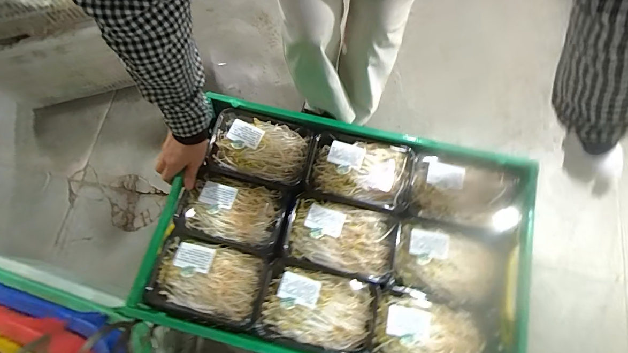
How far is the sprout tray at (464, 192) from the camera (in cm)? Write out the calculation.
Edge pixels: (411, 192), (520, 213)
True size ≈ 19.0 cm
Apparent size = √((520 - 411)² + (213 - 192)²) = 111 px
Focal length ≈ 330 px
Distance from the camera = focal length × true size / apparent size = 330 × 19.0 / 111 = 56.5 cm
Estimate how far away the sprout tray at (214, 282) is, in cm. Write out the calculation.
Edge pixels: (154, 268), (261, 297)
True size ≈ 18.4 cm
Apparent size = √((261 - 154)² + (297 - 268)²) = 111 px
Distance from the camera = focal length × true size / apparent size = 330 × 18.4 / 111 = 54.7 cm
